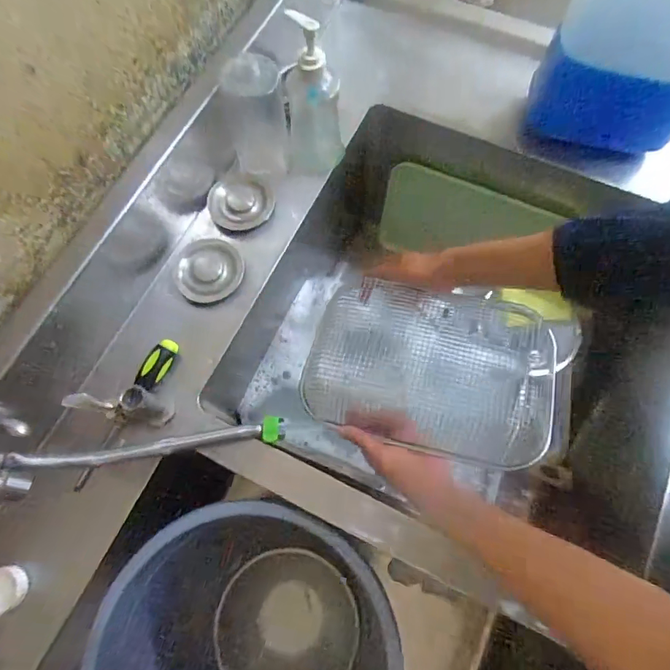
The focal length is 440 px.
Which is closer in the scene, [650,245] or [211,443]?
[650,245]

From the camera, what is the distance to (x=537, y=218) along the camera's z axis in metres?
0.681

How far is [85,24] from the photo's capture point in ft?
1.279

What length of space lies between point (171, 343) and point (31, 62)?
0.280 m

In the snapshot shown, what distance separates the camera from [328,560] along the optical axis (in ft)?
2.070

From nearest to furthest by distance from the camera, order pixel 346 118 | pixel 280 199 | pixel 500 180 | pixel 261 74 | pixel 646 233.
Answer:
pixel 646 233 → pixel 261 74 → pixel 280 199 → pixel 500 180 → pixel 346 118

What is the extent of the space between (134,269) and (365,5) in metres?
0.547

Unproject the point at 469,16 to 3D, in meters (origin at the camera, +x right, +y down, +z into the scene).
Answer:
(0.204, -0.484, 0.661)

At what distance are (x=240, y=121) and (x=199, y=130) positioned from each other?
2.85 inches

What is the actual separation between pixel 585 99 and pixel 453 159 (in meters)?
0.184

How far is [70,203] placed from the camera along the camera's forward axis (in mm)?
448

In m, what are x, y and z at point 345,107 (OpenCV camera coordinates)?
(0.018, -0.376, 0.718)

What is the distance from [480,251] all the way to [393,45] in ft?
1.291

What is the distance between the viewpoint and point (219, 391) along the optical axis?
2.165 feet

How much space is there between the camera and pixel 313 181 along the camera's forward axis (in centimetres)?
60.3

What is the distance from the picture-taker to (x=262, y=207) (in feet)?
1.906

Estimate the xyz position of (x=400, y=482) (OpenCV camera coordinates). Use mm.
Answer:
(71, 159, 469)

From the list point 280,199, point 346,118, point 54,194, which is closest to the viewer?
point 54,194

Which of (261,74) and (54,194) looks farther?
(261,74)

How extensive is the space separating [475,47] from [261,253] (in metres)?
0.452

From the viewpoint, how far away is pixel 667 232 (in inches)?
13.75

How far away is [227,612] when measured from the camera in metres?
0.628

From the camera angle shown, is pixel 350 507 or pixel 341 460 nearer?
pixel 350 507
